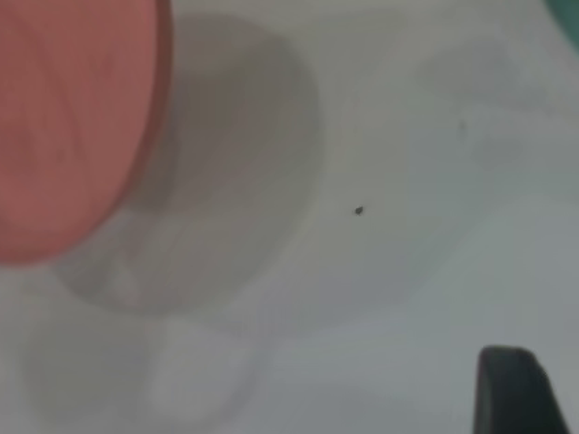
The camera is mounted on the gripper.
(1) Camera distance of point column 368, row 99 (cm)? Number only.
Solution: 44.4
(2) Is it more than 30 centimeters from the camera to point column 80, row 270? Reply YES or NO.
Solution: YES
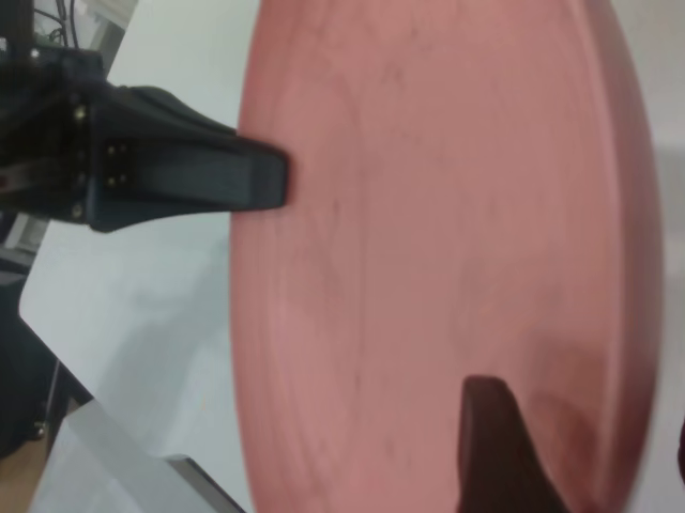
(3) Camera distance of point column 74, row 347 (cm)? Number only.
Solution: 69.3
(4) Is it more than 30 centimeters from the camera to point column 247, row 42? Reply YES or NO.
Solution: YES
